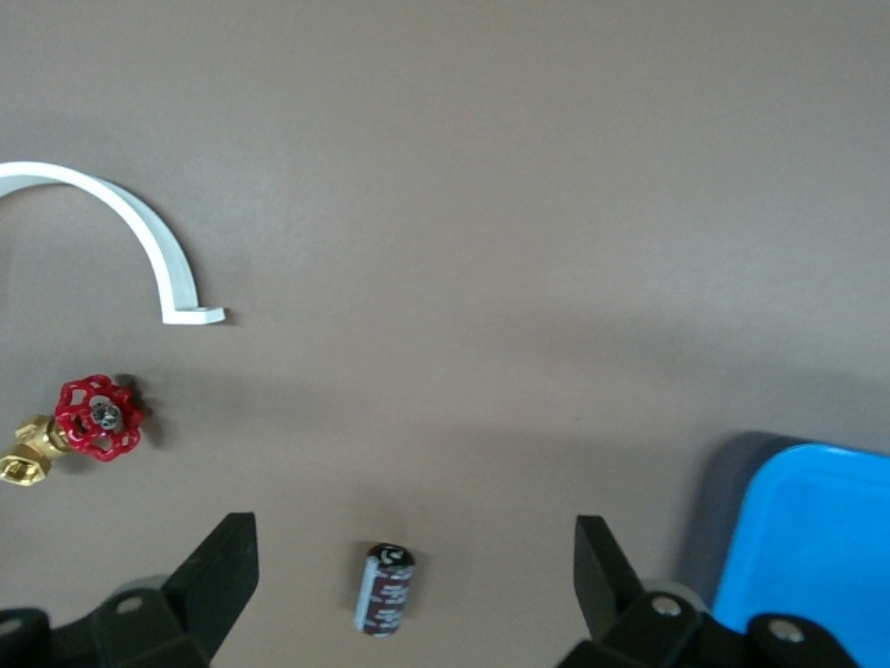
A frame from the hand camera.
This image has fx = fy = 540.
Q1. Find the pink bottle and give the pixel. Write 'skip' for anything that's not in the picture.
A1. skip

